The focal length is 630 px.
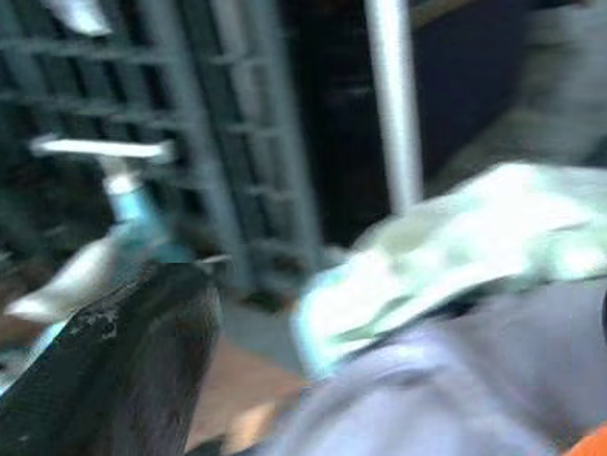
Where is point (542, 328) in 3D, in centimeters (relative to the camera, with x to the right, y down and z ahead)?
(8.5, 3.6, 21.5)

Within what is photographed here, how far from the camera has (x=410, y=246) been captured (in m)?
0.30

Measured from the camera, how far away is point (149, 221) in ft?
4.02

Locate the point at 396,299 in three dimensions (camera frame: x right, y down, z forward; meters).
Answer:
(0.042, 0.033, 0.284)

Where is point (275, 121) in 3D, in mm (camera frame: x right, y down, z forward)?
(-45, -178, 1077)

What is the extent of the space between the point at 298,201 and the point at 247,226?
0.18 meters

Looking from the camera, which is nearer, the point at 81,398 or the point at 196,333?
the point at 81,398

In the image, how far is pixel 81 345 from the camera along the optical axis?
0.07 metres

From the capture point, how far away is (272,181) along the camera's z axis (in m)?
1.18

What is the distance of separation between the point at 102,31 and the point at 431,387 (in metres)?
1.17

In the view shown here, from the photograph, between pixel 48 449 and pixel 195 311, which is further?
pixel 195 311

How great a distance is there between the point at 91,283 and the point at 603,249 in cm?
99.8

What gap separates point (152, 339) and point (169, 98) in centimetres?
119.0

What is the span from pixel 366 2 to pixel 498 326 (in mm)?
949

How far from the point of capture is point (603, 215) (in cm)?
25.9

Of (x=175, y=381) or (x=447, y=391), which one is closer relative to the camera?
(x=175, y=381)

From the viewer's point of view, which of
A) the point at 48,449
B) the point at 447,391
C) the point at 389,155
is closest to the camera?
the point at 48,449

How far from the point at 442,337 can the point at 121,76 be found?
3.799 ft

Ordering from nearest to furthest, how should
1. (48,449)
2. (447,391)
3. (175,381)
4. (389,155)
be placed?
(48,449) → (175,381) → (447,391) → (389,155)

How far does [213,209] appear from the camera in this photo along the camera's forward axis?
49.19 inches

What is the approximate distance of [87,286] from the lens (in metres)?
1.11

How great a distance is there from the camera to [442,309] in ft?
0.89

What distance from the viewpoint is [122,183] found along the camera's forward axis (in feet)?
3.93
